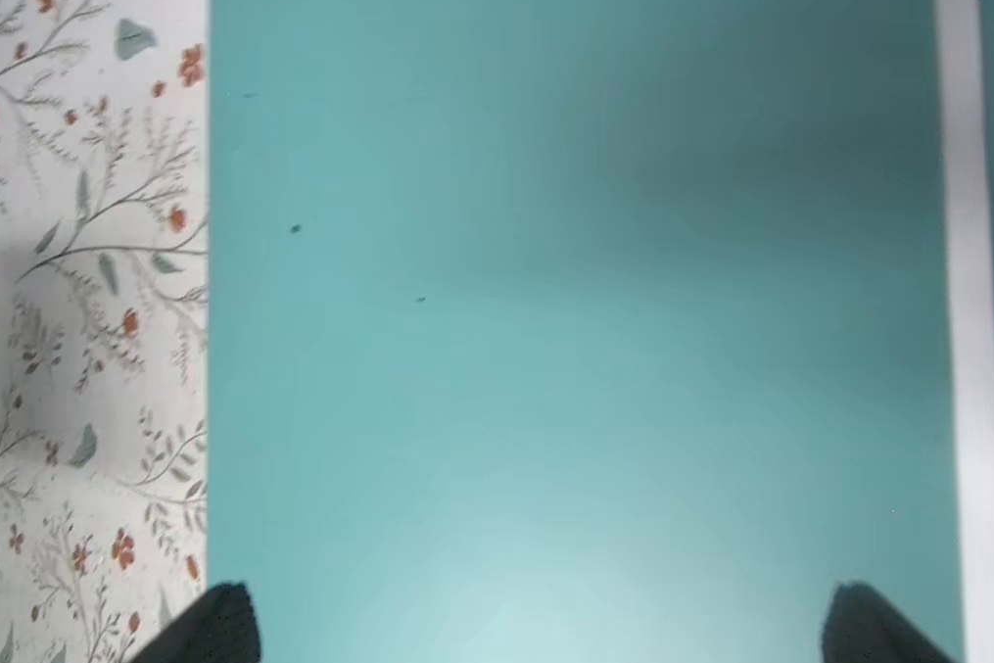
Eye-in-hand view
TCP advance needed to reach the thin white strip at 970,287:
64 mm
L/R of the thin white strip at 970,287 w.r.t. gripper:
Right
